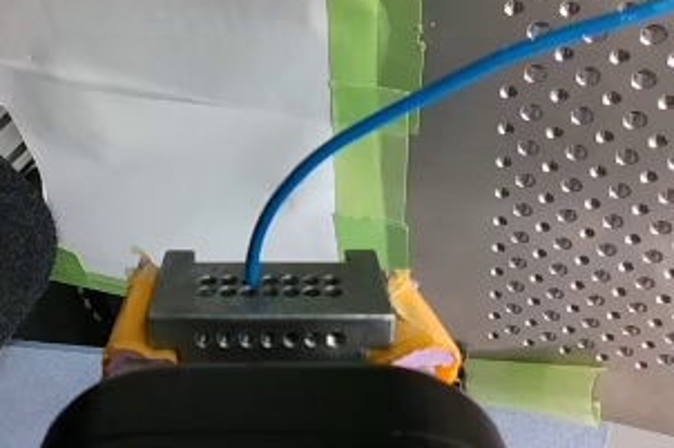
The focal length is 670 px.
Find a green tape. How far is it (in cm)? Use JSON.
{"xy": [534, 386], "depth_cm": 41.6}
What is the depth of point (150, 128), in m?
0.418
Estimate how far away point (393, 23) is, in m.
0.290
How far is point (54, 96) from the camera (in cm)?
45.0
